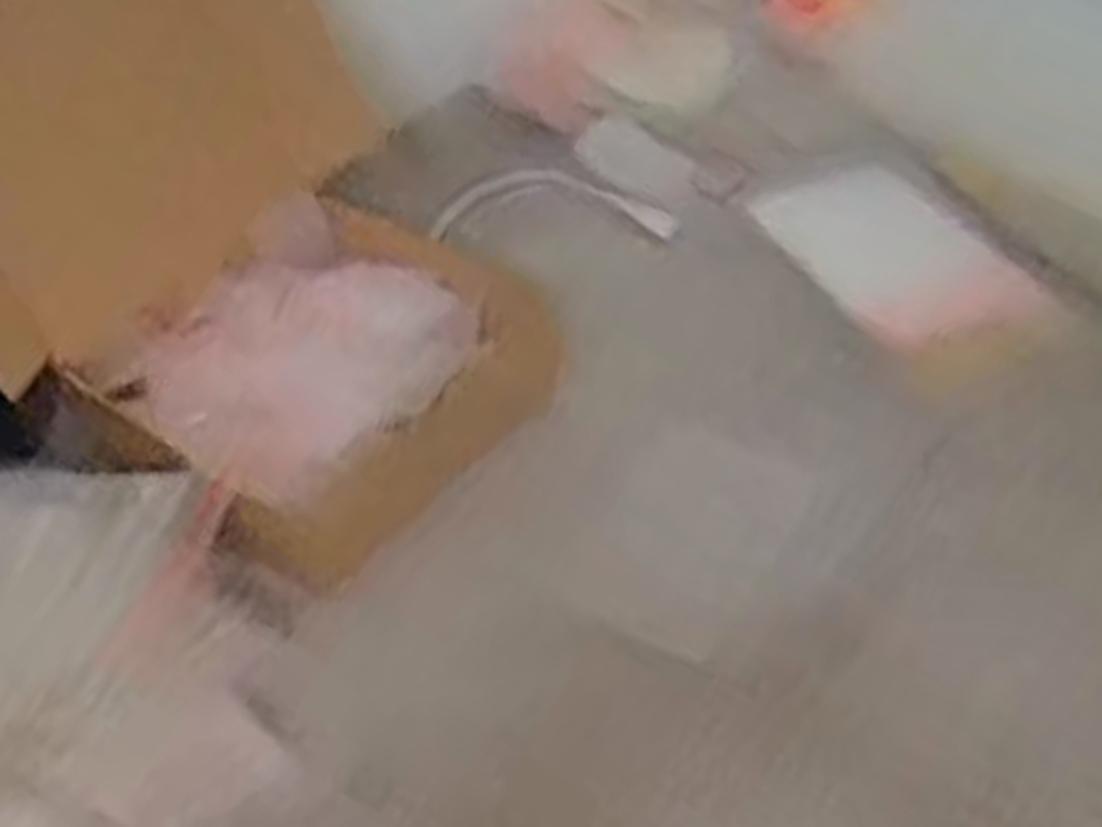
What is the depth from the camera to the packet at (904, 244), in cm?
81.8
